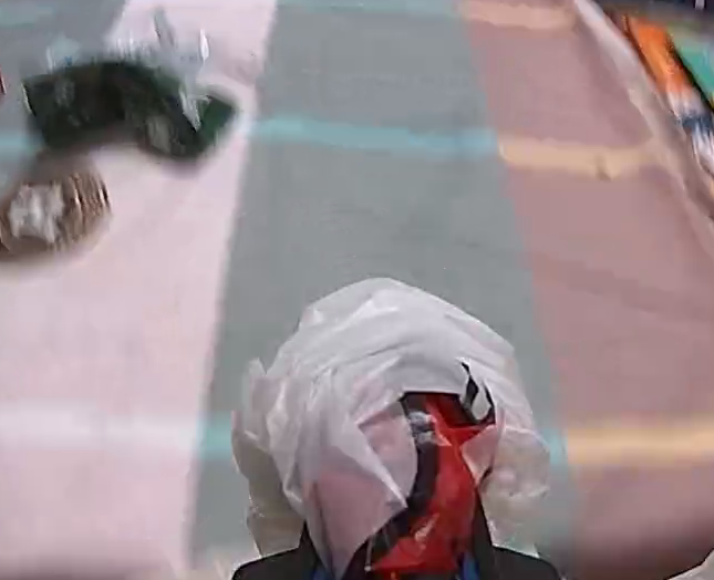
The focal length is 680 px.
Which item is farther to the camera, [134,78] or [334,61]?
[334,61]

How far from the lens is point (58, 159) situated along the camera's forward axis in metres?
0.39

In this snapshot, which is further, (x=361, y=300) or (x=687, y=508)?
(x=687, y=508)

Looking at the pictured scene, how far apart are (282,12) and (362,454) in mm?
495

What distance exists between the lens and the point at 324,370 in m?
0.12

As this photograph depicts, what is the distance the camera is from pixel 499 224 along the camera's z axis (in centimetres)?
36.8

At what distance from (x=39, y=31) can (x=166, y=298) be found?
13.06 inches

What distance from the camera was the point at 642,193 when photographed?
0.39m

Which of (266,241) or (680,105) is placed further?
(680,105)

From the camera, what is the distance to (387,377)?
0.364ft

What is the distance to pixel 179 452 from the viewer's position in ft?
0.88

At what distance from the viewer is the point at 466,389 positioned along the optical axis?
11.2cm

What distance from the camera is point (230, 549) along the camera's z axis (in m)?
0.24

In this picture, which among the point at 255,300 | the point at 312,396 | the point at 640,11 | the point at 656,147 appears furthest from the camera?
the point at 640,11

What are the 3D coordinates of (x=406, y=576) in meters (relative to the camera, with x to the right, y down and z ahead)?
(0.007, 0.042, 0.094)

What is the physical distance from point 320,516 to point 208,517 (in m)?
0.17

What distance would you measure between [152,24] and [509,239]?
34.0cm

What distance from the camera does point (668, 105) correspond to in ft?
1.46

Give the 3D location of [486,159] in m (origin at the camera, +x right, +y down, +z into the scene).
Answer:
(0.078, -0.080, 0.406)

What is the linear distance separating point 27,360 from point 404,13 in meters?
0.41

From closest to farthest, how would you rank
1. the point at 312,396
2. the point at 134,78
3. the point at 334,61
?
1. the point at 312,396
2. the point at 134,78
3. the point at 334,61

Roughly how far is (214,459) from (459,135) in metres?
0.26

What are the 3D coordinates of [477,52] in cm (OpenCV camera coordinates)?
(9.1, -18.4, 49.8)
